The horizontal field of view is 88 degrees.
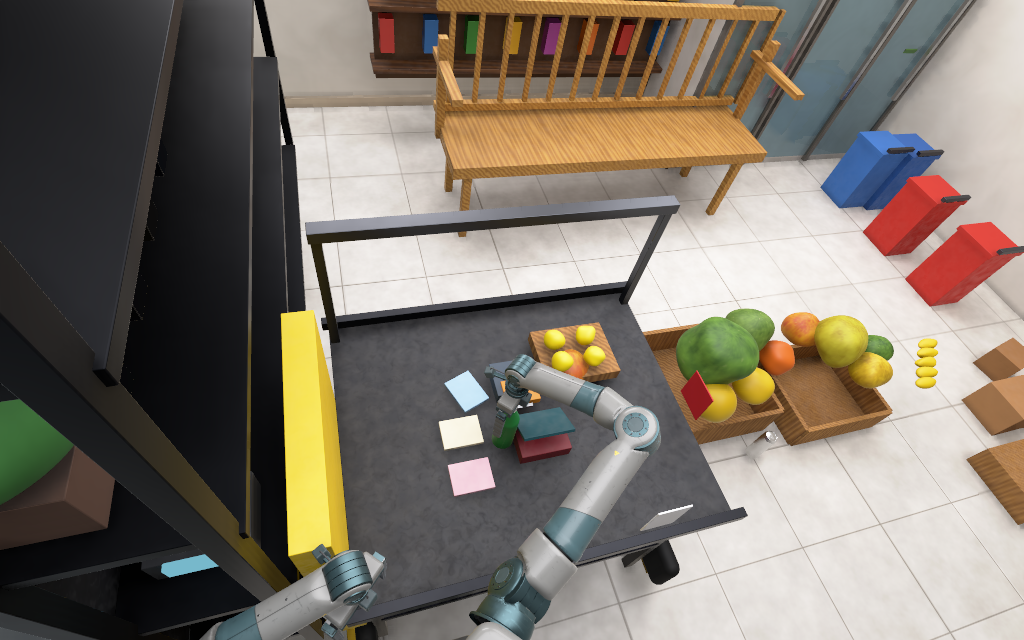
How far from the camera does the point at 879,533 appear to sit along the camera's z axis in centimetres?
272.7

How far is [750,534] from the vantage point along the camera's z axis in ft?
8.62

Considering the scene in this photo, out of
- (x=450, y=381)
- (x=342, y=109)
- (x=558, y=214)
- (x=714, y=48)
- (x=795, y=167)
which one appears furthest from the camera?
(x=795, y=167)

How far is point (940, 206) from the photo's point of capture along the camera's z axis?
372.4cm

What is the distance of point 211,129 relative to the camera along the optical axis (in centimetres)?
145.2

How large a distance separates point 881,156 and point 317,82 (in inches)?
169.14

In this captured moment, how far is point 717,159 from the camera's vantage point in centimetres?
360.3

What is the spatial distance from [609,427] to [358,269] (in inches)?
94.49

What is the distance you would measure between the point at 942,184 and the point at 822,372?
6.068ft

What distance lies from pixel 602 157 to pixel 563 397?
95.50 inches

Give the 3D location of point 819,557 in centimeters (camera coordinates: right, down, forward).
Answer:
(149.8, 115.7, 260.6)

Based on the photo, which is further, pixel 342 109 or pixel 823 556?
pixel 342 109

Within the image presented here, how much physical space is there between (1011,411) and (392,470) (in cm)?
356.4

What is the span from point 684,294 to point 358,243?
2.15 metres

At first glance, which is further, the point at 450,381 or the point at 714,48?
the point at 714,48

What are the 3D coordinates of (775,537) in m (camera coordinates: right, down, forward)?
(1.298, 1.071, 2.635)

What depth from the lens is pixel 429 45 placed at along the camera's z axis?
3.61 m

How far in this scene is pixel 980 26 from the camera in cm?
391.5

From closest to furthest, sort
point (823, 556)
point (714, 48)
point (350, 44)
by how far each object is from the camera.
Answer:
point (823, 556)
point (714, 48)
point (350, 44)

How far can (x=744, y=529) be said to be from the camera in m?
2.64

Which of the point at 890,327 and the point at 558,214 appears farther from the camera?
the point at 890,327

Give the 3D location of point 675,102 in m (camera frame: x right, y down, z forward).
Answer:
(1.166, -1.551, 3.814)

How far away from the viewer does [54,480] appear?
0.73 metres
